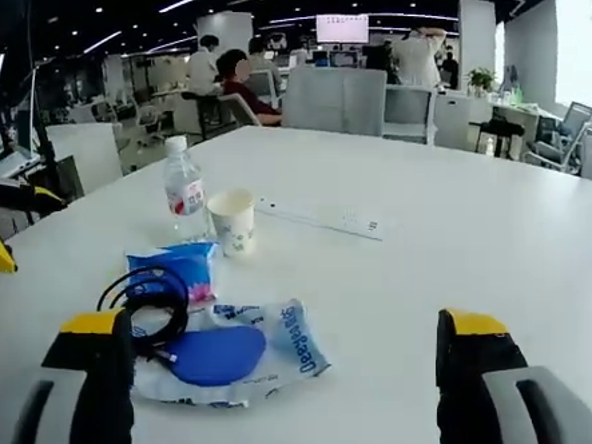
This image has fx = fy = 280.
The longest measurement of the paper cup is around 106 mm.
Between the paper cup and the white power strip, the greater distance from the camera belongs to the white power strip.
The paper cup is roughly 57 mm across.
As the crow flies, the bottle near (183, 183) to the white power strip near (341, 219) is 288 mm.
